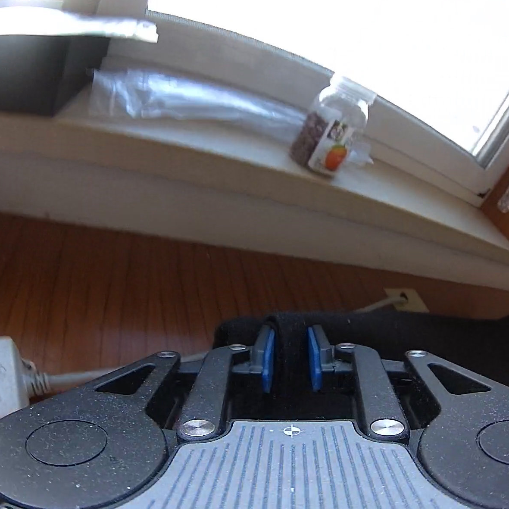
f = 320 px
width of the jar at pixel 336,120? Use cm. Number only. 4.6
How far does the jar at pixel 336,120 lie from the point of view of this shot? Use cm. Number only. 23.7
